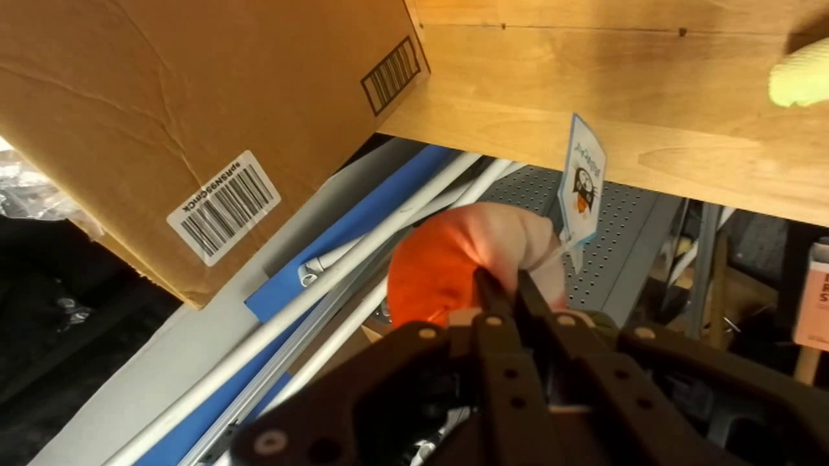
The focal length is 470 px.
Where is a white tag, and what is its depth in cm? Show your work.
Position in the image: (225, 208)
Edge pixels: (187, 243), (265, 173)
Size in the image = sqrt((265 - 187)**2 + (243 - 173)**2) = 105 px
Actual size ~ 7.5 cm
Depth = focal length * actual size / size in the image = 470 * 7.5 / 105 = 33.6 cm
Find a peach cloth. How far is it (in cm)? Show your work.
Position in the image: (488, 235)
Edge pixels: (388, 275), (554, 250)
Size in the image = sqrt((554 - 388)**2 + (275 - 250)**2) = 168 px
Actual size ~ 6.2 cm
Depth = focal length * actual size / size in the image = 470 * 6.2 / 168 = 17.3 cm
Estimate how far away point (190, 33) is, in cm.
29.7
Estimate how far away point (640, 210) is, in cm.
112.5
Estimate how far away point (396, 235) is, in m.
1.232
